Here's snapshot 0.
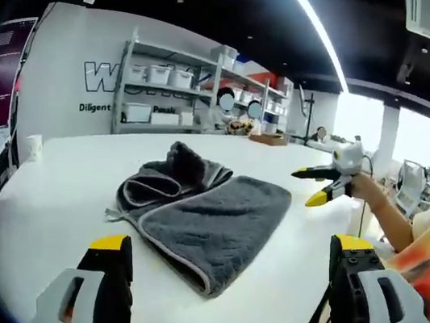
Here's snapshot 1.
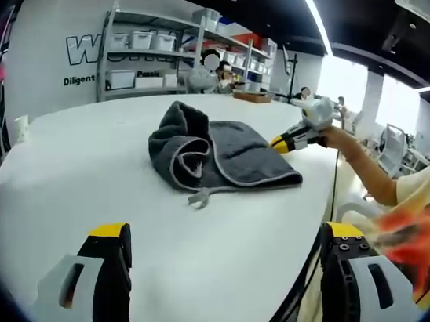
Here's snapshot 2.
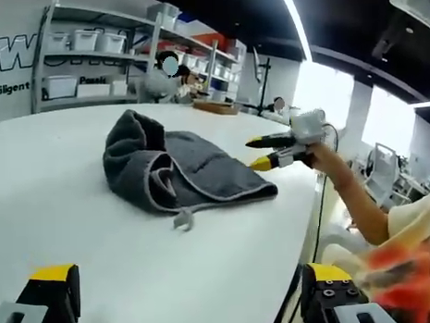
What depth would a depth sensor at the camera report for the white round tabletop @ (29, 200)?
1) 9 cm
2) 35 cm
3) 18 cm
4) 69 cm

3)

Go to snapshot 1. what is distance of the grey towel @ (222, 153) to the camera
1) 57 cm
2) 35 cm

2)

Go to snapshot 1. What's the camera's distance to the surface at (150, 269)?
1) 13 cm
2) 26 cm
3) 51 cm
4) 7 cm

1)

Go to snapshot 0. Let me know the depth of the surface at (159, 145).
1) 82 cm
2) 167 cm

1)

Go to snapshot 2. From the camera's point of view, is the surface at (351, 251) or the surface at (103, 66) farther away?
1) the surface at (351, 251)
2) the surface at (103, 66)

2)

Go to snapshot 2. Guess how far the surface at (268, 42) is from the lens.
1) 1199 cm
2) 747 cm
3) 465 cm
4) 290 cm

3)

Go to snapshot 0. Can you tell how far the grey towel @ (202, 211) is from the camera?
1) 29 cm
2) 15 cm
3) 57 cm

1)

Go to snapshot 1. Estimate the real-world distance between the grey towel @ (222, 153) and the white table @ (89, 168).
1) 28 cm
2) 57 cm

1)

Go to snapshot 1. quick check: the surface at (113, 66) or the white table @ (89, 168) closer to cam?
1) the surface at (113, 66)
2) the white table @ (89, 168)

2)

